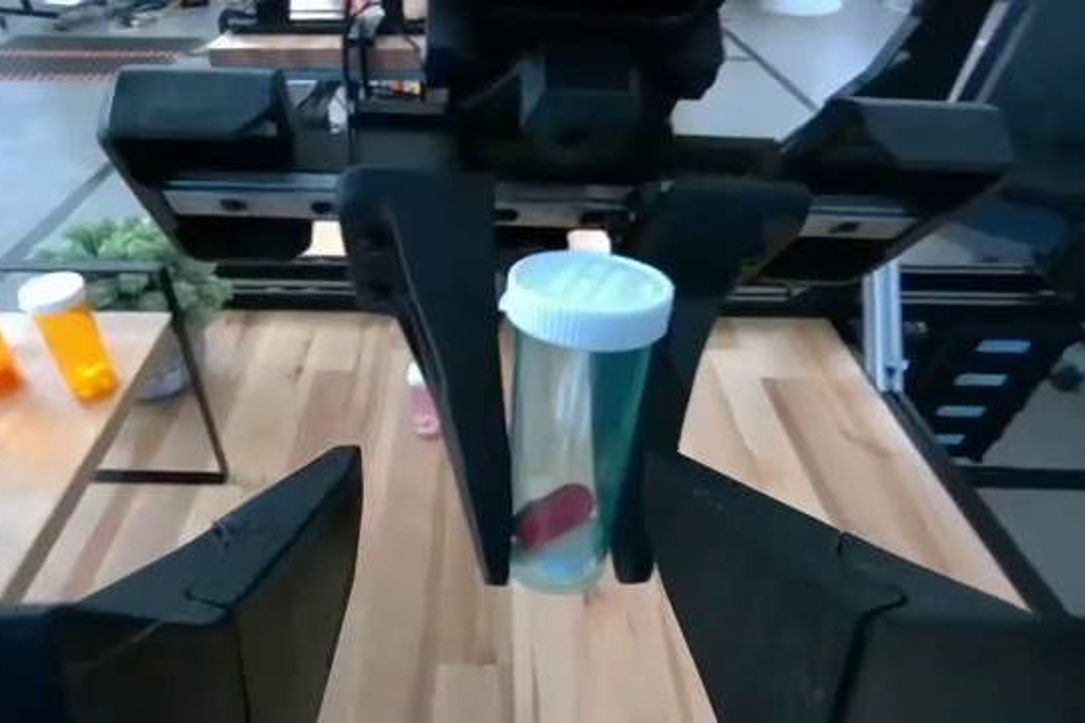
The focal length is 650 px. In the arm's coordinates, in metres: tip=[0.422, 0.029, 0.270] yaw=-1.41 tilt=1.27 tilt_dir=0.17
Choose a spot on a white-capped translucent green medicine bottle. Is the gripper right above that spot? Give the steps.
White-capped translucent green medicine bottle: pixel (587, 300)
Going straight down, the gripper lands at: (515, 509)
Gap right in the image ≈ 0.010 m
Gap up in the image ≈ 0.008 m
Image right, in the arm's axes = (cos(yaw), sin(yaw)) = (cos(-1.41), sin(-1.41)) = (0.160, -0.987)
Image up, in the arm's axes = (-sin(yaw), cos(yaw)) = (0.987, 0.160)
Move = gap right × image right + gap up × image up = 0.010 × (0.160, -0.987) + 0.008 × (0.987, 0.160) = (0.009, -0.009) m
Target = tip + move = (0.422, 0.029) + (0.009, -0.009) = (0.431, 0.020) m
Length of the move = √(0.009² + (-0.009)²) = 0.013 m
Lined up (within 0.02 m)? 0.013 < 0.02, so yes
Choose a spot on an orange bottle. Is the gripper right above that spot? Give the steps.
Orange bottle: pixel (53, 292)
Going straight down, the gripper lands at: (515, 509)
Gap right in the image ≈ -0.196 m
Gap up in the image ≈ 0.178 m
Image right, in the arm's axes = (cos(yaw), sin(yaw)) = (cos(-1.41), sin(-1.41)) = (0.160, -0.987)
Image up, in the arm's axes = (-sin(yaw), cos(yaw)) = (0.987, 0.160)
Move = gap right × image right + gap up × image up = -0.196 × (0.160, -0.987) + 0.178 × (0.987, 0.160) = (0.144, 0.222) m
Target = tip + move = (0.422, 0.029) + (0.144, 0.222) = (0.566, 0.251) m
Length of the move = √(0.144² + 0.222²) = 0.265 m
Lined up (within 0.02 m)? 0.265 ≥ 0.02, so no
